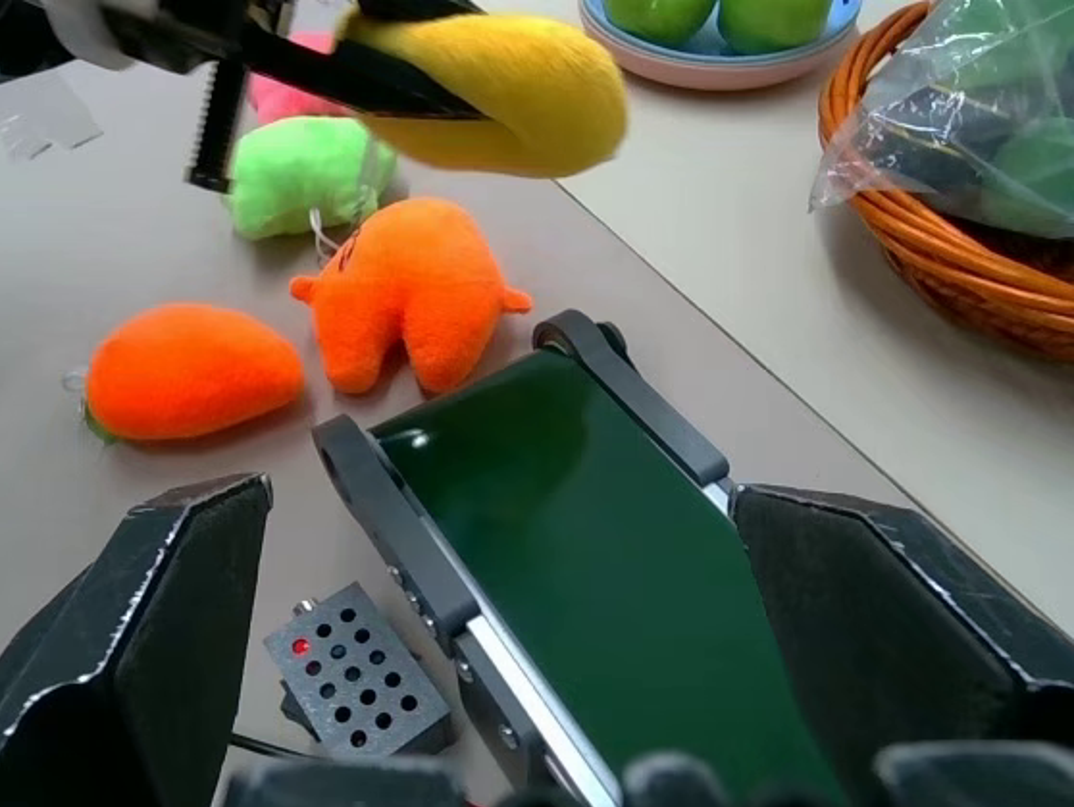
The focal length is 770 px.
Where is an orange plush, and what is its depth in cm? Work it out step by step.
Position in the image: (416, 280)
Opposite edges: (324, 366), (488, 248)
Span in pixels = sqrt((488 - 324)^2 + (366 - 248)^2) = 202 px
Physical span: about 9.6 cm
Depth = focal length * physical span / span in pixels = 770 * 9.6 / 202 = 36.6 cm
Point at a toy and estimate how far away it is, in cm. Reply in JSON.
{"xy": [297, 164], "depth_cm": 39.9}
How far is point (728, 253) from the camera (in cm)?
41.0
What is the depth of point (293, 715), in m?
0.253
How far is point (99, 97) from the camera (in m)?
0.536
